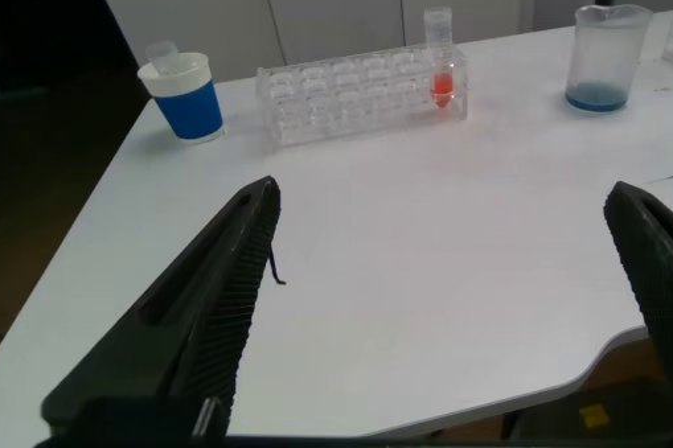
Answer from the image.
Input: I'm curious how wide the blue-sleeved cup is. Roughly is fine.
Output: approx. 7 centimeters
